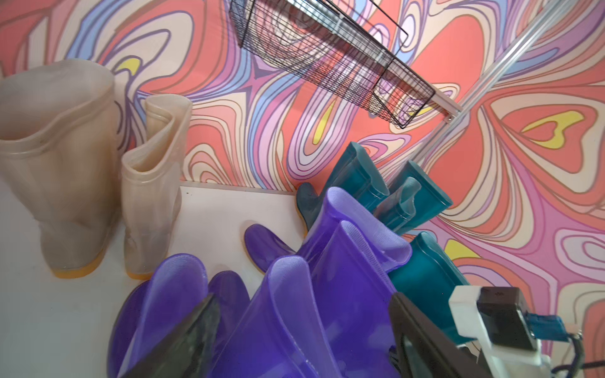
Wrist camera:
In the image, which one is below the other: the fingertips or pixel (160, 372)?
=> pixel (160, 372)
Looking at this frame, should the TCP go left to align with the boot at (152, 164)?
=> yes
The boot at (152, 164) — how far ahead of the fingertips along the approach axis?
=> roughly 14.5 cm
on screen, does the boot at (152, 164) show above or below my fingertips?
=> above
